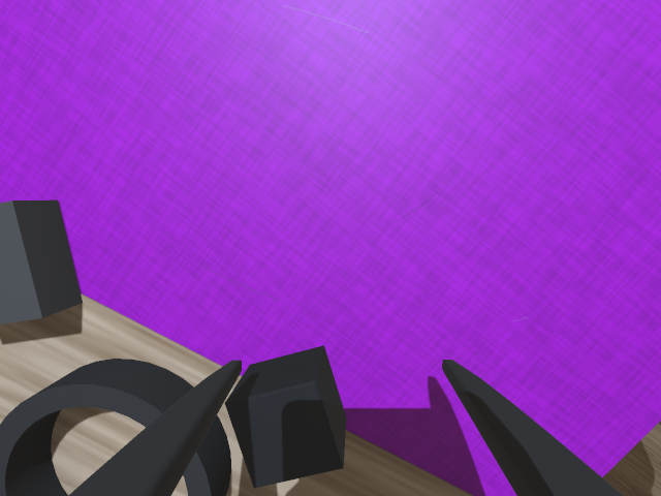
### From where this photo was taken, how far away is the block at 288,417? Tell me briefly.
That's 13.7 cm.

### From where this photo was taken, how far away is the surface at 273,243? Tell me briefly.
That's 16.4 cm.

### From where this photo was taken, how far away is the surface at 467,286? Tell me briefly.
That's 16.0 cm.

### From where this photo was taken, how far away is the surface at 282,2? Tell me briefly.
That's 15.2 cm.

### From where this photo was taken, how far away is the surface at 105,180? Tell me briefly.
That's 16.6 cm.

